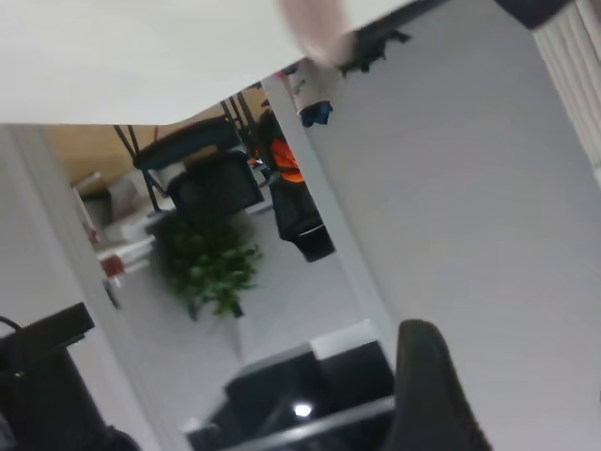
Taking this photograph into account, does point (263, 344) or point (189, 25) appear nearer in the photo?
point (189, 25)

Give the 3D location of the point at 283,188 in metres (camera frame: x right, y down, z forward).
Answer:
(-0.210, -0.394, 5.125)

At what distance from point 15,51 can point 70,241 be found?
4.580ft

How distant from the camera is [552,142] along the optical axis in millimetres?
1526

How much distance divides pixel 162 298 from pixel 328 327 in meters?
2.102

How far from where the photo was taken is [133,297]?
6.425m

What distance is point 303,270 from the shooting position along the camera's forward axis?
7.282 metres

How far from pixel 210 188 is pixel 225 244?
3.368 metres

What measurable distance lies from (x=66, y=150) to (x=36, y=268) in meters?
3.015

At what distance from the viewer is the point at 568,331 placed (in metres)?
1.607

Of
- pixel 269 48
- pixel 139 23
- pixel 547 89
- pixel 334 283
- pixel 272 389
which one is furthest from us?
pixel 334 283

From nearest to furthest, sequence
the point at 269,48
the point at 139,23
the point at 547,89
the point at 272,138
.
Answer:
the point at 139,23, the point at 269,48, the point at 547,89, the point at 272,138

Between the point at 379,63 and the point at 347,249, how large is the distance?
1.799 feet

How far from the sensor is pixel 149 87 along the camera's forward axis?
55.4 cm

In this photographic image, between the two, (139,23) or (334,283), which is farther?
(334,283)

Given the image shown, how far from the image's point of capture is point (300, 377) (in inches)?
251.84

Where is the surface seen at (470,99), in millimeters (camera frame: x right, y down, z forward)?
(444, -361, 1567)

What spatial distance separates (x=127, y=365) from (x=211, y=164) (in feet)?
8.333

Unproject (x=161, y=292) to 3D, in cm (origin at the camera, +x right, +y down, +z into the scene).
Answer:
(-167.8, 70.1, 669.3)

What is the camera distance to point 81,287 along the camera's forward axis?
1.636m

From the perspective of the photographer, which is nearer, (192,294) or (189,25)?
(189,25)

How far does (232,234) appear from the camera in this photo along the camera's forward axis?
24.453ft

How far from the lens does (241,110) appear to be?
4.197 m
